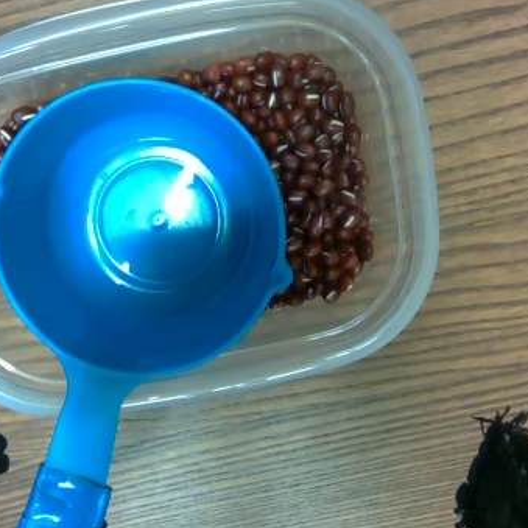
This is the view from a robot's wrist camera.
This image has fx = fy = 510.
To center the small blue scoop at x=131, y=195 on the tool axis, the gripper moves 38 millimeters left and 18 millimeters up.
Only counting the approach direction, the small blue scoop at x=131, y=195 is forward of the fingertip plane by 102 millimeters.
